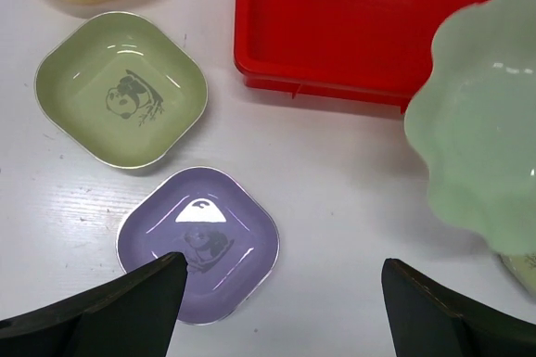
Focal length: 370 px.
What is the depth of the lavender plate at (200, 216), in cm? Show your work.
Real size ≈ 14.6 cm
Edges: (150, 196), (249, 295)
Apparent size = sqrt((249 - 150)^2 + (295 - 196)^2) = 140 px
Distance = focal length * real size / apparent size = 370 * 14.6 / 140 = 38.6 cm
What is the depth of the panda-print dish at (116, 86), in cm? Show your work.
Real size ≈ 14.4 cm
Edges: (73, 138), (169, 39)
Apparent size = sqrt((169 - 73)^2 + (138 - 39)^2) = 138 px
Distance = focal length * real size / apparent size = 370 * 14.4 / 138 = 38.6 cm
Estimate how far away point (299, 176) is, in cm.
43.7
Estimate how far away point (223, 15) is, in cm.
42.6
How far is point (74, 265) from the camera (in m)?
0.372
